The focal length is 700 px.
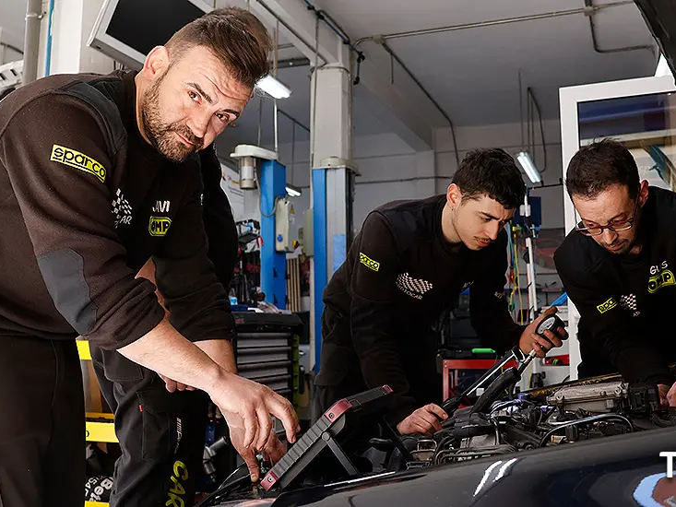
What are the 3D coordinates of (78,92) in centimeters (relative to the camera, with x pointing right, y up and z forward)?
(-50, 31, 137)

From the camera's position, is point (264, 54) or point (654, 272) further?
point (654, 272)

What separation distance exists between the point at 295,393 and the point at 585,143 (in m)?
2.39

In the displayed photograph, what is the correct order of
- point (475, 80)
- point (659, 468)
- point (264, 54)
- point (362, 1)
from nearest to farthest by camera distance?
point (659, 468)
point (264, 54)
point (362, 1)
point (475, 80)

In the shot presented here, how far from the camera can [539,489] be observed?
0.89 m

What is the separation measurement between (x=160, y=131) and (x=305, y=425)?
13.5 feet

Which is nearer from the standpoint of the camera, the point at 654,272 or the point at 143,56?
the point at 654,272

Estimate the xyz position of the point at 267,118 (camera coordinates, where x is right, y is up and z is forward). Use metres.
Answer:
(-1.02, 1.97, 10.27)

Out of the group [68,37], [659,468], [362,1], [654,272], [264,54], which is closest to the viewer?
[659,468]

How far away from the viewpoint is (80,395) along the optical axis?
1607 millimetres

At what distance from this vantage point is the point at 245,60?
1426 mm

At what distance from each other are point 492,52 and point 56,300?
7459 millimetres

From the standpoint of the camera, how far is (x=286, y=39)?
7.32 m

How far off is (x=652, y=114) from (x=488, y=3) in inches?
118

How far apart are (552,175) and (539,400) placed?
9336 millimetres

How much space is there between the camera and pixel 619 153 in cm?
217

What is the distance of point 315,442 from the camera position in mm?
1262

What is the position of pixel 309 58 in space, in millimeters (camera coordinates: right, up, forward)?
(-290, 1997, 7184)

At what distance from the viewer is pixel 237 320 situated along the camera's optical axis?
3.70 m

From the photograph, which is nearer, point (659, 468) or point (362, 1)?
point (659, 468)

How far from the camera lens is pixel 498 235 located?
2.52 metres

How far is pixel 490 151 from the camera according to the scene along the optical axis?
249 cm

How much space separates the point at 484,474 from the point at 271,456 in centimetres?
64
